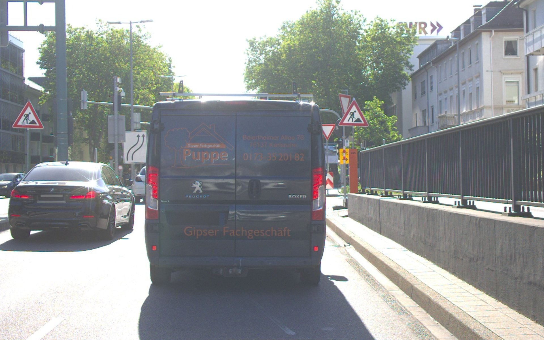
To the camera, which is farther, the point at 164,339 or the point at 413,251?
the point at 413,251

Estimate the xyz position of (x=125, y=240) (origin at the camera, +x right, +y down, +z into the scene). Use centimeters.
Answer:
(-273, 138, 1832)

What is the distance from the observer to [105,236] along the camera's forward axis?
57.1 ft

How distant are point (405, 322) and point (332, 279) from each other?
10.8ft

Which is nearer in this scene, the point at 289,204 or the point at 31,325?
the point at 31,325

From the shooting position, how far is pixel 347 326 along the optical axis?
8811mm

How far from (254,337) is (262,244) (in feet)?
7.67

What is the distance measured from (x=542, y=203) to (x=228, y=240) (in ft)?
11.1

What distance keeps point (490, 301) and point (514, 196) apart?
4.20 feet

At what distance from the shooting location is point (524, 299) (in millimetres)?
8297

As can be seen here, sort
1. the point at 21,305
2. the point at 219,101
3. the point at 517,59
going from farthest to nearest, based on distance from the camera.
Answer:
the point at 517,59, the point at 219,101, the point at 21,305

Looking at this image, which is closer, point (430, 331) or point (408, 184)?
point (430, 331)

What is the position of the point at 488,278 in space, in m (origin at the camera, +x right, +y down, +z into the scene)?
(2.16, 1.10, 9.61)

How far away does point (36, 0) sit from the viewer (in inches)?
1215

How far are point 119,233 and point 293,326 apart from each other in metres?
11.4

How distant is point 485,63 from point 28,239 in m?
60.5

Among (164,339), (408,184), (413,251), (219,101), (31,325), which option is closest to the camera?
(164,339)

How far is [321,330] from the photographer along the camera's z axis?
344 inches

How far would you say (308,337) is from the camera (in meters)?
8.32

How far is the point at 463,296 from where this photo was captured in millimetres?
9711

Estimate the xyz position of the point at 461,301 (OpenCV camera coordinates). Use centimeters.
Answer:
(185, 129, 936)

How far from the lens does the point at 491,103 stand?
236ft

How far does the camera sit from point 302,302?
34.0 ft
